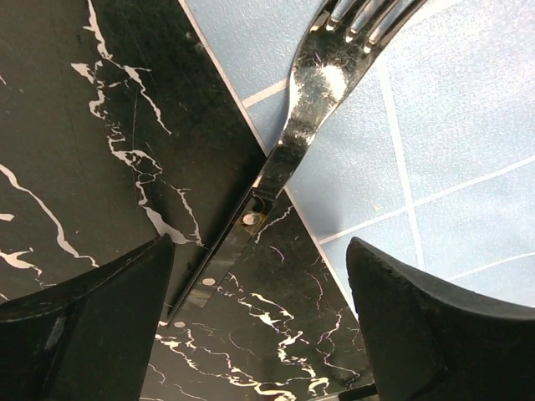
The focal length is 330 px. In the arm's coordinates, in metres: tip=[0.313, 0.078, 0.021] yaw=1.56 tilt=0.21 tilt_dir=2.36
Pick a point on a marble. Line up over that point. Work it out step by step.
Marble: pixel (129, 142)
Where the gripper would land: (256, 235)
Error right in the image ≈ -0.044 m
Error up in the image ≈ 0.055 m
Image right, in the arm's axes = (cos(yaw), sin(yaw)) = (cos(1.56), sin(1.56)) = (0.011, 1.000)
Image up, in the arm's axes = (-sin(yaw), cos(yaw)) = (-1.000, 0.011)
Move = error right × image right + error up × image up = -0.044 × (0.011, 1.000) + 0.055 × (-1.000, 0.011) = (-0.055, -0.043) m
Target = tip + move = (0.313, 0.078) + (-0.055, -0.043) = (0.258, 0.035) m
Length of the move = √((-0.055)² + (-0.043)²) = 0.070 m
Already lined up (within 0.02 m)? 0.070 ≥ 0.02, so no
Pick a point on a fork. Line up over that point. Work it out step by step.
Fork: pixel (337, 52)
Where the gripper would land: (256, 235)
Error right in the image ≈ 0.026 m
Error up in the image ≈ 0.081 m
Image right, in the arm's axes = (cos(yaw), sin(yaw)) = (cos(1.56), sin(1.56)) = (0.011, 1.000)
Image up, in the arm's axes = (-sin(yaw), cos(yaw)) = (-1.000, 0.011)
Move = error right × image right + error up × image up = 0.026 × (0.011, 1.000) + 0.081 × (-1.000, 0.011) = (-0.081, 0.027) m
Target = tip + move = (0.313, 0.078) + (-0.081, 0.027) = (0.232, 0.105) m
Length of the move = √((-0.081)² + 0.027²) = 0.085 m
Already lined up (within 0.02 m)? 0.085 ≥ 0.02, so no
